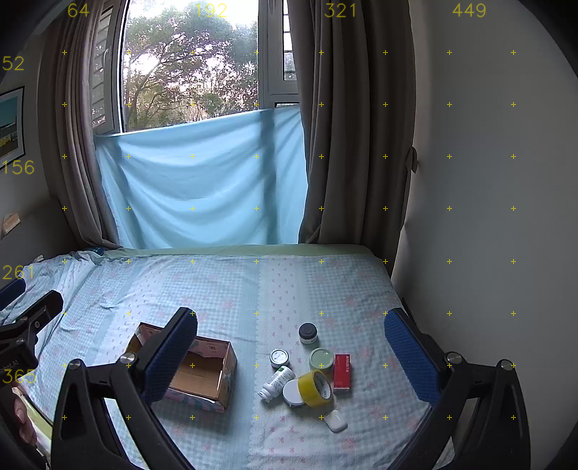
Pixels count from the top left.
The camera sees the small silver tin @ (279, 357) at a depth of 54.4 cm.
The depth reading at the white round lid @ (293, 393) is 43.5 cm.
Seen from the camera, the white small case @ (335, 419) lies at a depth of 39.2 cm.
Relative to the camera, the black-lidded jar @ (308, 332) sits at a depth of 58.3 cm.
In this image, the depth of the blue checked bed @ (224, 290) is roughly 77.9 cm.
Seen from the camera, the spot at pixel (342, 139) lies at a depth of 72.2 cm.
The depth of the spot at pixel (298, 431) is 38.5 cm.
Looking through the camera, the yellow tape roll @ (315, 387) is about 39.3 cm away.
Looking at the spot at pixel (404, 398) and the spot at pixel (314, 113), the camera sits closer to the spot at pixel (404, 398).
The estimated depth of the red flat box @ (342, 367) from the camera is 49.3 cm.
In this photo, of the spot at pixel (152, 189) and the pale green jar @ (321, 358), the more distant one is the spot at pixel (152, 189).
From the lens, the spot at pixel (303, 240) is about 107.2 cm away.
